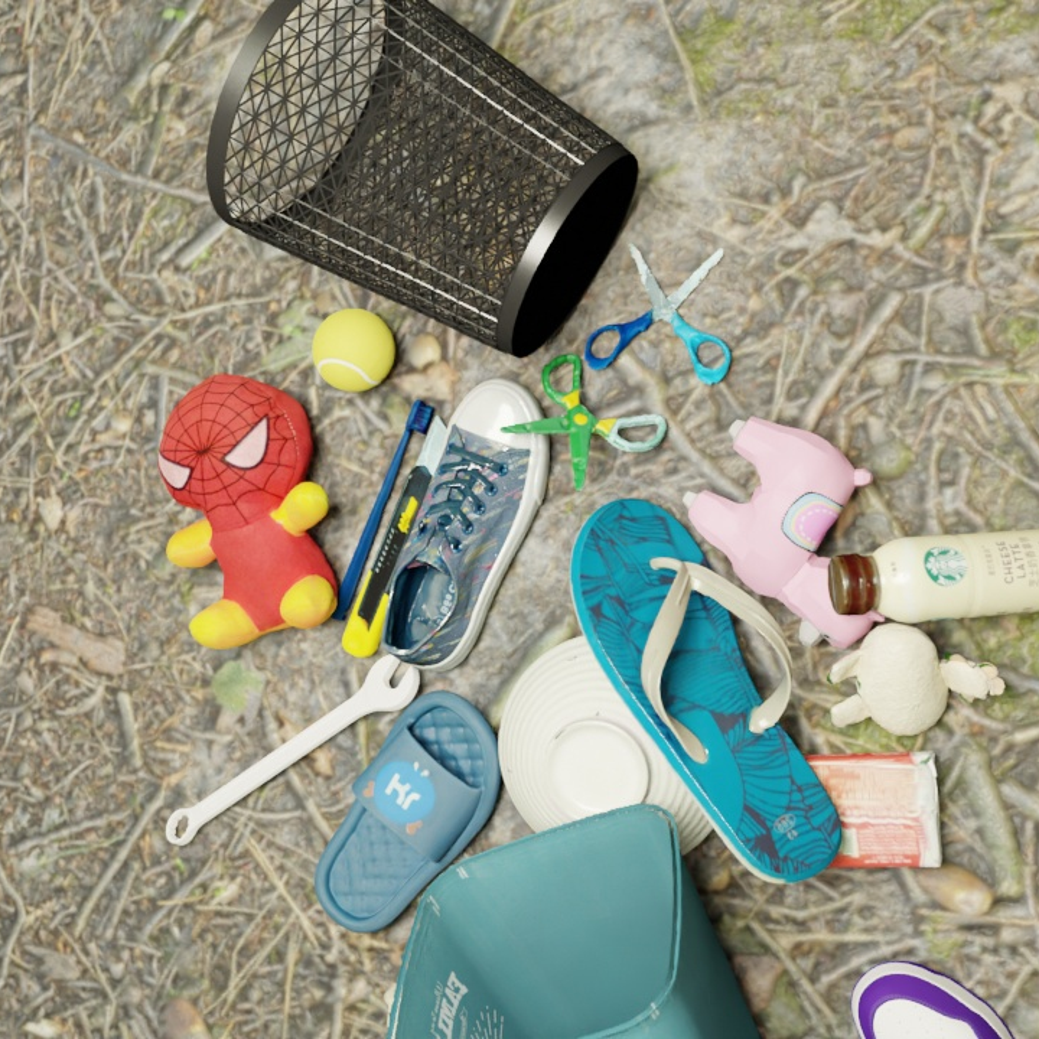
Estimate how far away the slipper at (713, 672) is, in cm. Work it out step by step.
Edge pixels: (592, 514), (837, 856)
Physical span across the view ≈ 28.6 cm
Span in pixels = √((837 - 592)² + (856 - 514)²) = 421 px
Focal length ≈ 1320 px
Depth = focal length · physical span / span in pixels = 1320 · 28.6 / 421 = 89.7 cm
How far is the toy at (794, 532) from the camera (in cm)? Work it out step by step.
Edge pixels: (688, 493), (847, 647)
Physical span across the view ≈ 15.3 cm
Span in pixels = √((847 - 688)² + (647 - 493)²) = 221 px
Depth = focal length · physical span / span in pixels = 1320 · 15.3 / 221 = 91.4 cm
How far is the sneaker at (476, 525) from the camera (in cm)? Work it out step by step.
Edge pixels: (522, 388), (419, 668)
Physical span across the view ≈ 22.6 cm
Span in pixels = √((522 - 419)² + (668 - 388)²) = 298 px
Depth = focal length · physical span / span in pixels = 1320 · 22.6 / 298 = 100.1 cm
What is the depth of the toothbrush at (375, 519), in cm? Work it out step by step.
Edge pixels: (426, 402), (338, 620)
Physical span across the view ≈ 18.9 cm
Span in pixels = √((426 - 338)² + (620 - 402)²) = 235 px
Depth = focal length · physical span / span in pixels = 1320 · 18.9 / 235 = 106.2 cm
